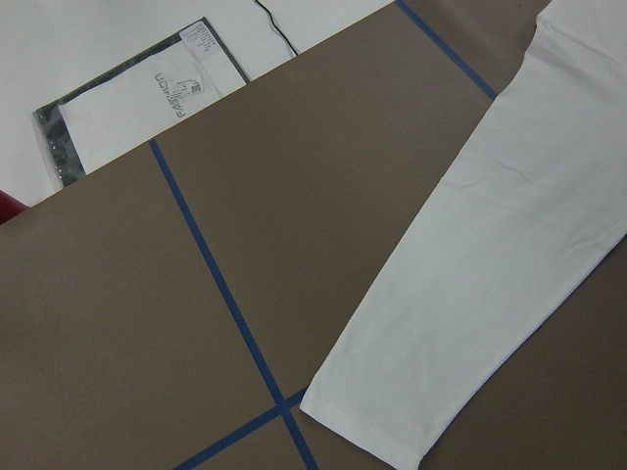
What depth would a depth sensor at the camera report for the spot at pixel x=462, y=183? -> 526 mm
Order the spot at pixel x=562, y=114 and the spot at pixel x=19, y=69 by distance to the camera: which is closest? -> The spot at pixel x=562, y=114
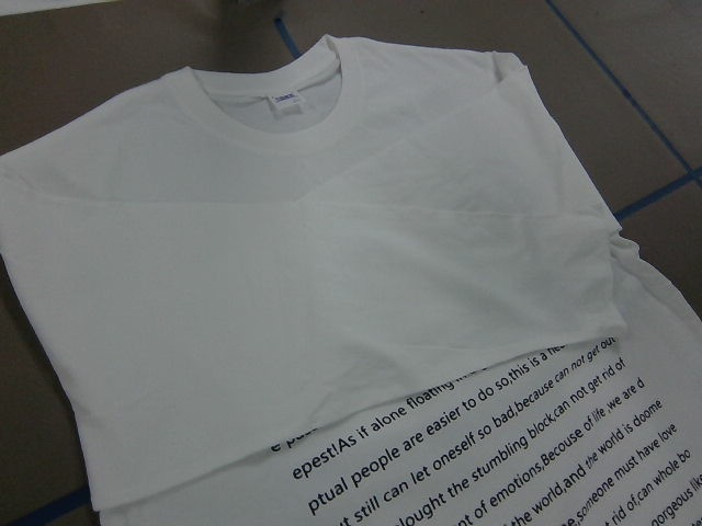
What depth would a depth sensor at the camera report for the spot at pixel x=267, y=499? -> 326 mm
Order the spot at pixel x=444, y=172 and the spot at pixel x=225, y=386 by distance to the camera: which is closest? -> The spot at pixel x=225, y=386
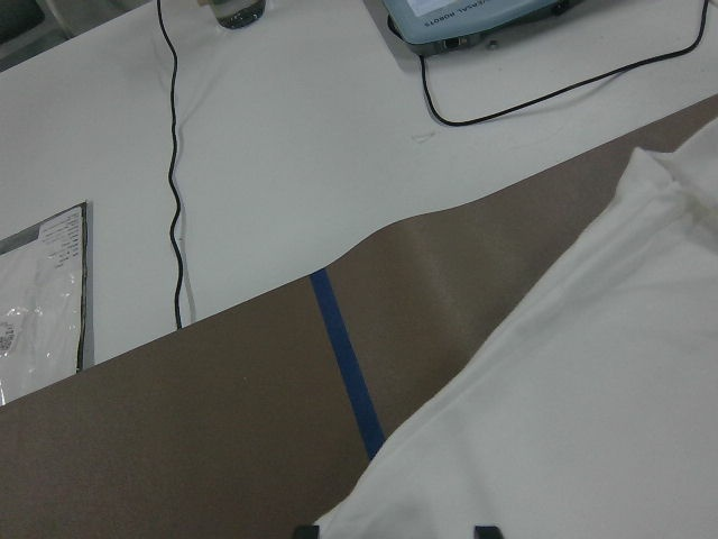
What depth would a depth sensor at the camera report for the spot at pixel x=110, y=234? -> 512 mm
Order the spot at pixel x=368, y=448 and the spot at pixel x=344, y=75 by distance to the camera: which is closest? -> The spot at pixel x=368, y=448
